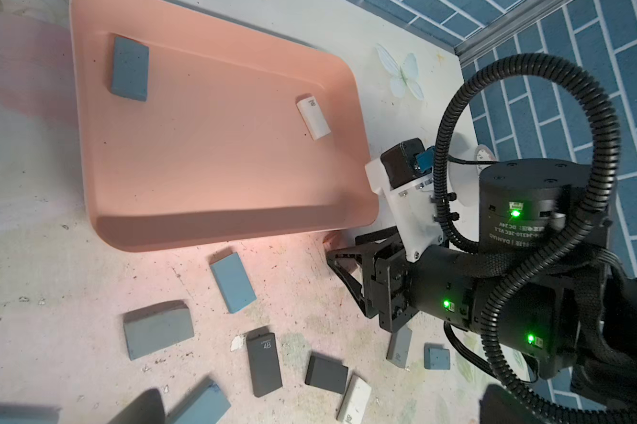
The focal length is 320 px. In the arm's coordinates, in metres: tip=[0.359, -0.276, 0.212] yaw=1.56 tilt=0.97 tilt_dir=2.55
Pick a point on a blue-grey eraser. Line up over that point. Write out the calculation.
Blue-grey eraser: pixel (203, 408)
Where the gripper would land: (162, 345)
Offset right in the image ~ 0.034 m
Offset up in the image ~ -0.044 m
Image right, in the arm's axes = (cos(yaw), sin(yaw)) = (cos(1.56), sin(1.56)) = (0.011, 1.000)
Image up, in the arm's axes = (-sin(yaw), cos(yaw)) = (-1.000, 0.011)
Move = offset right * image right + offset up * image up = 0.034 * (0.011, 1.000) + (-0.044) * (-1.000, 0.011) = (0.044, 0.034) m
Goal = tip + move = (0.359, -0.276) + (0.044, 0.034) = (0.403, -0.242) m
Distance to move = sqrt(0.044**2 + 0.034**2) = 0.056 m
Lined up before moving (within 0.02 m)? 0.056 >= 0.02, so no
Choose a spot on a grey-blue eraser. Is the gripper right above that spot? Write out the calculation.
Grey-blue eraser: pixel (232, 278)
Where the gripper would land: (162, 345)
Offset right in the image ~ 0.049 m
Offset up in the image ~ 0.048 m
Image right, in the arm's axes = (cos(yaw), sin(yaw)) = (cos(1.56), sin(1.56)) = (0.011, 1.000)
Image up, in the arm's axes = (-sin(yaw), cos(yaw)) = (-1.000, 0.011)
Move = offset right * image right + offset up * image up = 0.049 * (0.011, 1.000) + 0.048 * (-1.000, 0.011) = (-0.047, 0.050) m
Goal = tip + move = (0.359, -0.276) + (-0.047, 0.050) = (0.312, -0.226) m
Distance to move = sqrt((-0.047)**2 + 0.050**2) = 0.069 m
Lined up (within 0.02 m)? 0.069 >= 0.02, so no
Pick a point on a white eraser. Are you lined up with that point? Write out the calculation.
White eraser: pixel (308, 107)
Where the gripper would land: (162, 345)
Offset right in the image ~ 0.126 m
Offset up in the image ~ 0.234 m
Image right, in the arm's axes = (cos(yaw), sin(yaw)) = (cos(1.56), sin(1.56)) = (0.011, 1.000)
Image up, in the arm's axes = (-sin(yaw), cos(yaw)) = (-1.000, 0.011)
Move = offset right * image right + offset up * image up = 0.126 * (0.011, 1.000) + 0.234 * (-1.000, 0.011) = (-0.233, 0.129) m
Goal = tip + move = (0.359, -0.276) + (-0.233, 0.129) = (0.126, -0.147) m
Distance to move = sqrt((-0.233)**2 + 0.129**2) = 0.266 m
Lined up (within 0.02 m)? 0.266 >= 0.02, so no
